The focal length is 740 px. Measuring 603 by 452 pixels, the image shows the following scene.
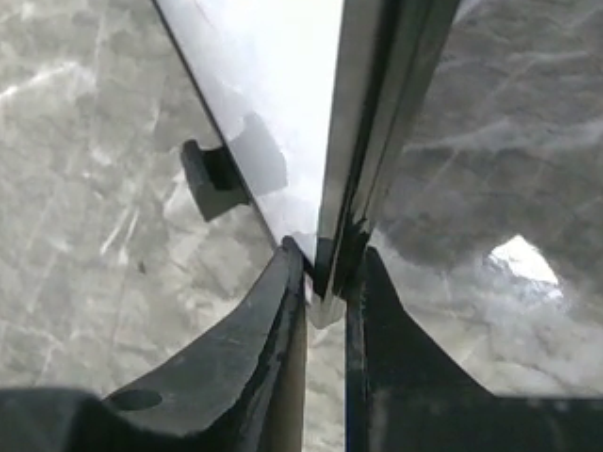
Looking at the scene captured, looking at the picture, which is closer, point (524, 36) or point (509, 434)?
point (509, 434)

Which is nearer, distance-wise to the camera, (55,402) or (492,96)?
(55,402)

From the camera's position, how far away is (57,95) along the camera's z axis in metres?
0.284

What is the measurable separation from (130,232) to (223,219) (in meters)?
0.047

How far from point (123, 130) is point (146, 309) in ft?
0.209

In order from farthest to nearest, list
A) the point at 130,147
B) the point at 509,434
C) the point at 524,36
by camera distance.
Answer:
1. the point at 130,147
2. the point at 524,36
3. the point at 509,434

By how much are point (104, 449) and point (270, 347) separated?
58 mm

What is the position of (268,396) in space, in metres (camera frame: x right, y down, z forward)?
(-0.003, 0.018, 0.079)

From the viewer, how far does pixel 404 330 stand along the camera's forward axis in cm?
9.8

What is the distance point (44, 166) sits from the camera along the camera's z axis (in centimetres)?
29.6

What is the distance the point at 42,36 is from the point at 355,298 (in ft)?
0.719

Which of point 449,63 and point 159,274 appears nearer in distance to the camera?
point 449,63

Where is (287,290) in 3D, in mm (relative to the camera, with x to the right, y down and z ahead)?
(-2, 10, 117)

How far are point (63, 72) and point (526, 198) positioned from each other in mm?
185

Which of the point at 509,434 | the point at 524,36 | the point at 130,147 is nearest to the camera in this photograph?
the point at 509,434

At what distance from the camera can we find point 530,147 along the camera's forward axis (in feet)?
0.558

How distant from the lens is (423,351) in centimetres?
9.1

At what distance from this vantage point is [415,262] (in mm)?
195

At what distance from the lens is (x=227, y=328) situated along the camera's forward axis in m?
0.101

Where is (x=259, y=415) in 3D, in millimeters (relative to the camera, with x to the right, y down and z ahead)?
(-4, 18, 73)

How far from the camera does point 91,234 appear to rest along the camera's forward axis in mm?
283

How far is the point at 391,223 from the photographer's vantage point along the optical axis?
198 mm

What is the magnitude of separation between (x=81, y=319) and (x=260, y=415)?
9.34 inches
